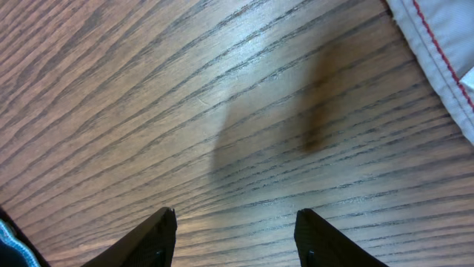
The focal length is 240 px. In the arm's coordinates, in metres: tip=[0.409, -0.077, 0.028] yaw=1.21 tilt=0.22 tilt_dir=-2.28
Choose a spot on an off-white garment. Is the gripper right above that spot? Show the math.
Off-white garment: pixel (435, 21)
Spot straight below the gripper: (248, 176)
Error right in the picture ~ 0.065 m
Error up in the picture ~ 0.072 m
Picture right, in the arm's axes = (cos(yaw), sin(yaw)) = (cos(1.21), sin(1.21)) = (0.353, 0.936)
Picture up, in the arm's axes = (-sin(yaw), cos(yaw)) = (-0.936, 0.353)
Move = error right * picture right + error up * picture up = 0.065 * (0.353, 0.936) + 0.072 * (-0.936, 0.353) = (-0.044, 0.086) m
New position = tip + move = (0.409, -0.077) + (-0.044, 0.086) = (0.365, 0.009) m
Distance to move = sqrt((-0.044)**2 + 0.086**2) = 0.097 m
Lined up (within 0.02 m)? 0.097 >= 0.02, so no
